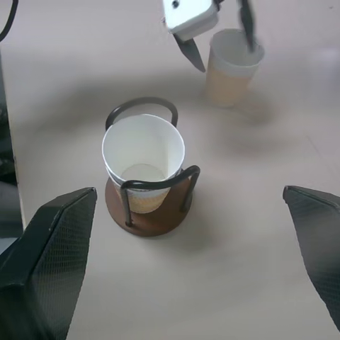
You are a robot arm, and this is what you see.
distance from camera to pixel (147, 233): 31.3 centimetres
the lone paper cup near (230, 67) z distance from camera: 34.0 centimetres
pixel (251, 123) camera range: 40.0 centimetres
camera depth of pixel (237, 144): 38.3 centimetres
pixel (154, 241) depth from viewpoint: 31.5 centimetres
sensor-to-pixel (135, 169) distance: 32.3 centimetres
measured depth of pixel (240, 257): 31.6 centimetres
pixel (126, 222) depth estimate: 30.3 centimetres
